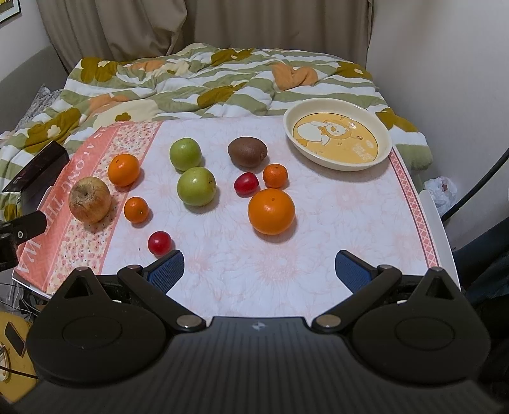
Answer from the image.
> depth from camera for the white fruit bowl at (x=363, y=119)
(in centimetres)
43.3 centimetres
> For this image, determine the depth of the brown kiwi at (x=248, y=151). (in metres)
0.352 metres
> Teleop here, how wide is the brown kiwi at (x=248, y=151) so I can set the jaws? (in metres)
0.061 metres
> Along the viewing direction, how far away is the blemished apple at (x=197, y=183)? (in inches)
11.9 inches
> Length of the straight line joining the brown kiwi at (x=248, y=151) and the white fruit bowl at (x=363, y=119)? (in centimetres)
25.9 centimetres
